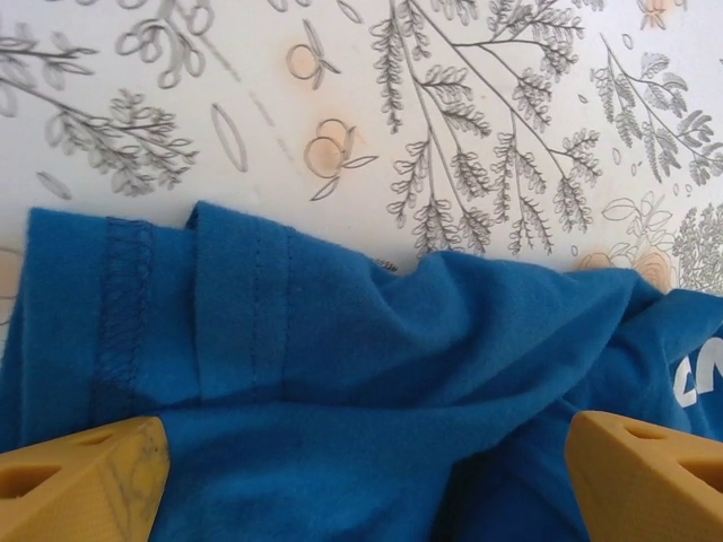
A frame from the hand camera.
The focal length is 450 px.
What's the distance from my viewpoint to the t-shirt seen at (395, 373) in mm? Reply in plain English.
102 millimeters, roughly.

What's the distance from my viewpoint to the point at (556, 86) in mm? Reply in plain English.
134 millimeters, roughly.

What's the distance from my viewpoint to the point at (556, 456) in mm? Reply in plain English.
118 millimeters, roughly.

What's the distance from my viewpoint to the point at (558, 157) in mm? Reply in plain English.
142 millimeters, roughly.

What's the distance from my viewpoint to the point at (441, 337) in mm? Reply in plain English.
104 millimeters, roughly.

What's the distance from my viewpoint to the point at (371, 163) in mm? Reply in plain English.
108 millimeters, roughly.

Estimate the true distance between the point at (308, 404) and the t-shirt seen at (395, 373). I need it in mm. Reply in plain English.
That's roughly 21 millimeters.

